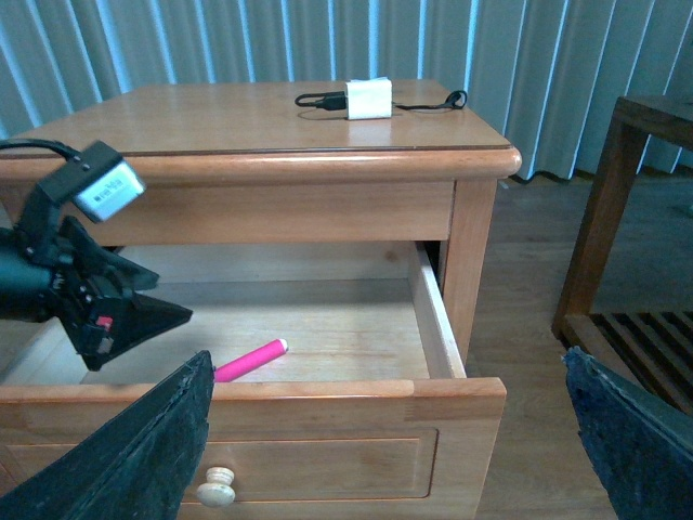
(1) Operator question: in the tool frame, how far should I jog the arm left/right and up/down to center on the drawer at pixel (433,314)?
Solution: 6.7 centimeters to the right; 15.8 centimeters down
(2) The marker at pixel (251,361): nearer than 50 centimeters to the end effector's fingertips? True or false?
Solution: True
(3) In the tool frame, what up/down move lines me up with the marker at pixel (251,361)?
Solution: 21.9 centimeters down
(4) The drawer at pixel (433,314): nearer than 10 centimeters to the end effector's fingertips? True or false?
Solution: False
